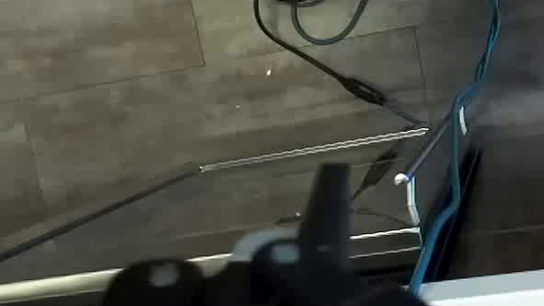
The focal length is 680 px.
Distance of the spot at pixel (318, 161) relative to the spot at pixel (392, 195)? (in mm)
479 mm.

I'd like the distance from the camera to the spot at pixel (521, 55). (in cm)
126.2 cm.

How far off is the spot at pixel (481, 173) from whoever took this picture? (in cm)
92.6 cm.

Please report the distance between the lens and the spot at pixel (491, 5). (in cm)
126.9 cm.

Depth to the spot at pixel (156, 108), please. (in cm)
158.4 cm.

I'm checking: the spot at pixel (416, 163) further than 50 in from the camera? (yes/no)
No.

